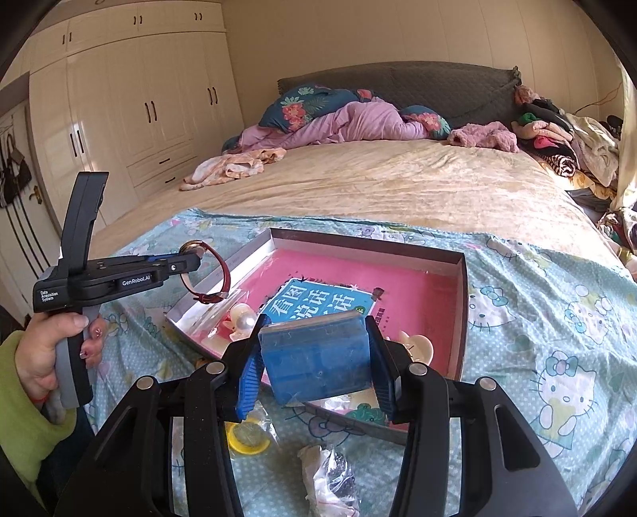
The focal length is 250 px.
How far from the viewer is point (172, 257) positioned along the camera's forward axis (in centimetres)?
21.1

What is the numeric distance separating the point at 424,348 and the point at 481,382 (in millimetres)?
115

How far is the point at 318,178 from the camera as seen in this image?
2.412 feet

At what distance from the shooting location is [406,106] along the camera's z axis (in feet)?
4.928

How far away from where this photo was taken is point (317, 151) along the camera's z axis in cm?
118.4

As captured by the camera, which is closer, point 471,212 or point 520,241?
point 520,241

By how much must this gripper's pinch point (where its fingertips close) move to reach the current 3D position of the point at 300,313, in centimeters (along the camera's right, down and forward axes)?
(-1.9, 2.3, 14.6)

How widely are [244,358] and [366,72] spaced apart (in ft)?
7.204

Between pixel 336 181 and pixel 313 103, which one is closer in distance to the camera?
pixel 336 181

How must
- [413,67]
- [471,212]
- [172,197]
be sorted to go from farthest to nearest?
1. [413,67]
2. [172,197]
3. [471,212]

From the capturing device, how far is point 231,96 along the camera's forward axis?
2.315 meters

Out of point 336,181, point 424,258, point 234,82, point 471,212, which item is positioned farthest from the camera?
point 234,82

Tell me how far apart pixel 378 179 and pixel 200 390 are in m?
0.681

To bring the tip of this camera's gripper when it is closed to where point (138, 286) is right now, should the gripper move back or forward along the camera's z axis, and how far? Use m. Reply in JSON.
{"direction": "forward", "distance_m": 0.023}

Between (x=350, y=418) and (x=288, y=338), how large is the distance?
9.7 cm

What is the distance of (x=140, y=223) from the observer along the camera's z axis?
75.4 centimetres

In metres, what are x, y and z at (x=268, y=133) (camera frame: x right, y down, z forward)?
(-0.293, -0.786, 1.335)

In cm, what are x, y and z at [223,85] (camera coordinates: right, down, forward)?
(-107.8, -205.7, 215.6)

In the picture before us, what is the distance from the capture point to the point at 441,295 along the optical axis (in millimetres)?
263

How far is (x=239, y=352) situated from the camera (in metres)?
0.085

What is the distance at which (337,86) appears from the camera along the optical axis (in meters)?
1.701

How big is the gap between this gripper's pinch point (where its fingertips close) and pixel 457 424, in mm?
145

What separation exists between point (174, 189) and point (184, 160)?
127.4 cm

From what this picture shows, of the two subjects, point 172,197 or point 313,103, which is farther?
point 313,103

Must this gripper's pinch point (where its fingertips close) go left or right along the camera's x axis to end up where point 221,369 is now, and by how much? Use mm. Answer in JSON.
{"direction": "left", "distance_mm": 33}

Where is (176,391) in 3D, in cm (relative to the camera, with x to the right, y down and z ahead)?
(-4.8, 4.5, 6.5)

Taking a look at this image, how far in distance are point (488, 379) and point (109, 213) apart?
7.825ft
